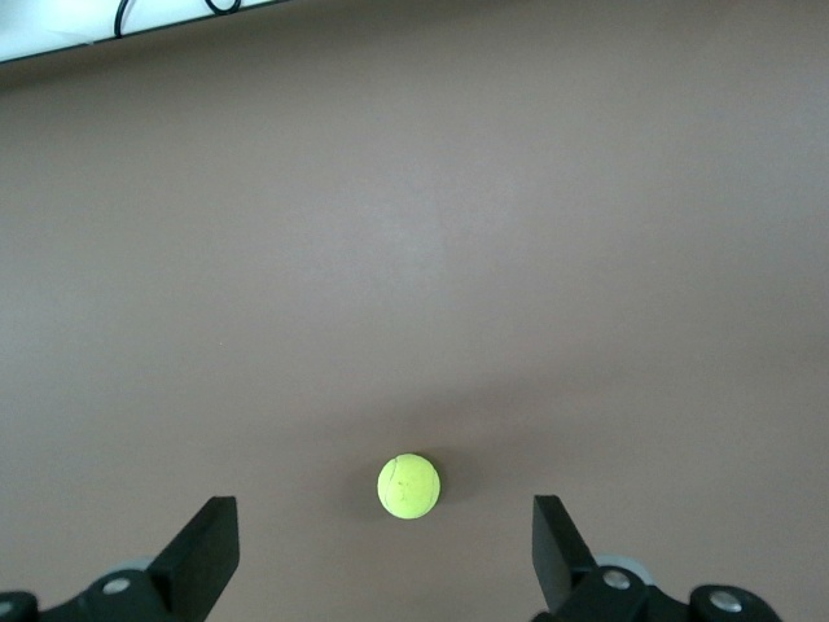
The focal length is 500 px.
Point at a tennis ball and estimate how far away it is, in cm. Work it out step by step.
Position in the image: (407, 482)
Opposite edges: (386, 464), (431, 509)
Apparent size = sqrt((431 - 386)^2 + (509 - 464)^2) = 64 px
True size: about 6.4 cm
Distance from the camera = focal length * true size / apparent size = 500 * 6.4 / 64 = 50.0 cm
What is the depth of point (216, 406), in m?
0.568
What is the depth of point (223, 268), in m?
0.561
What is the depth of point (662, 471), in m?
0.554
